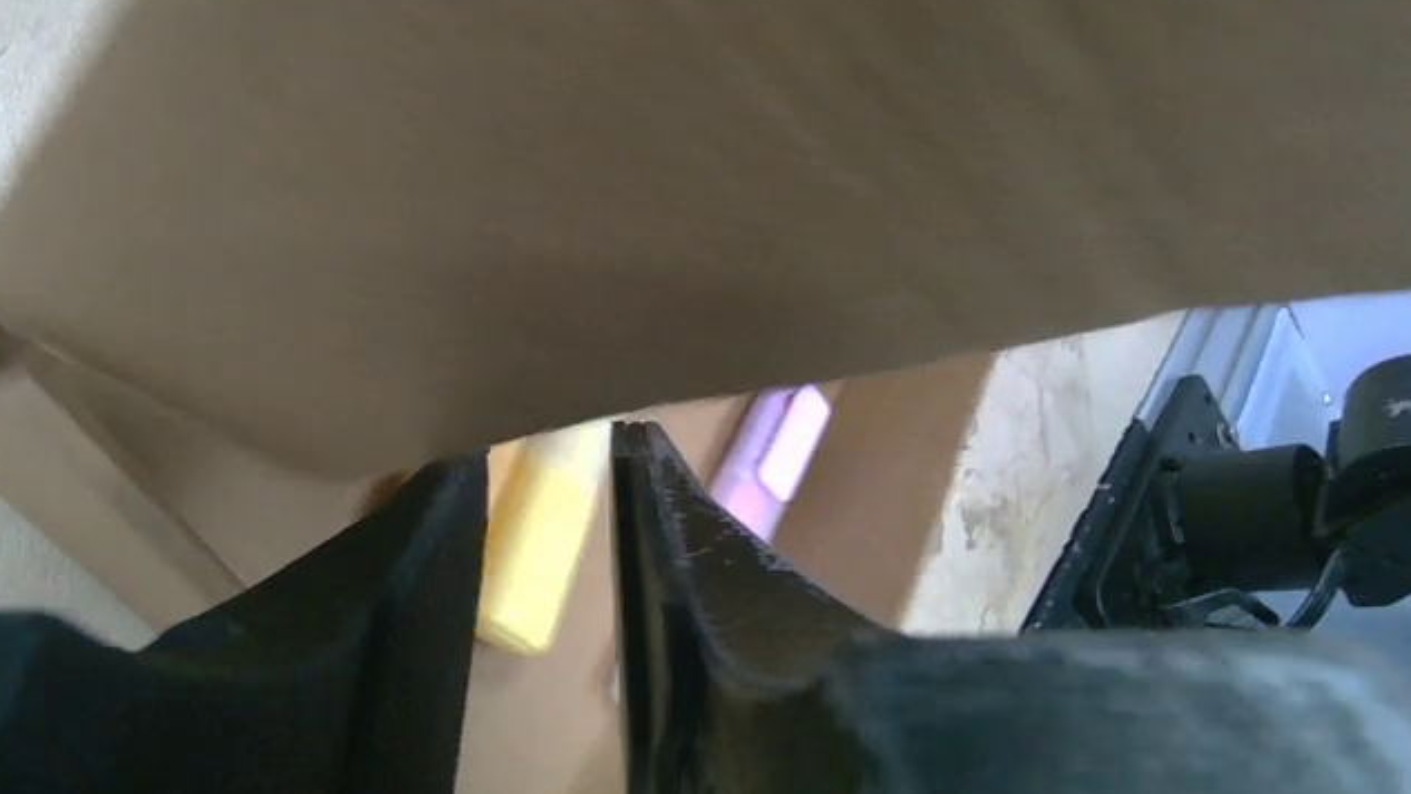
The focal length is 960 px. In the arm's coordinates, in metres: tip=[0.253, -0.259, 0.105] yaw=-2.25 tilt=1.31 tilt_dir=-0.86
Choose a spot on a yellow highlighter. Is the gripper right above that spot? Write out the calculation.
Yellow highlighter: pixel (547, 467)
Spot straight below the gripper: (329, 521)
Offset right in the image ≈ 0.047 m
Offset up in the image ≈ 0.016 m
Image right, in the arm's axes = (cos(yaw), sin(yaw)) = (cos(-2.25), sin(-2.25)) = (-0.628, -0.778)
Image up, in the arm's axes = (-sin(yaw), cos(yaw)) = (0.778, -0.628)
Move = offset right · image right + offset up · image up = 0.047 · (-0.628, -0.778) + 0.016 · (0.778, -0.628) = (-0.017, -0.047) m
New position = tip + move = (0.253, -0.259) + (-0.017, -0.047) = (0.236, -0.306) m
Distance to move = √((-0.017)² + (-0.047)²) = 0.050 m
Lined up (within 0.02 m)? 0.050 ≥ 0.02, so no
